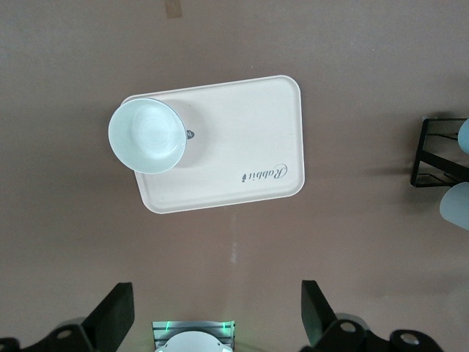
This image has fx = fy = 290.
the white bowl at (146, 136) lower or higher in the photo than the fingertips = higher
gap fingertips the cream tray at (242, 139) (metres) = 0.367
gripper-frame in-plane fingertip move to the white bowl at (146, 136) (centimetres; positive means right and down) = [-14.2, -10.7]
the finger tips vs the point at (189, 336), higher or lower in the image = higher
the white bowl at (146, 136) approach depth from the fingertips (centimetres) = 32.5
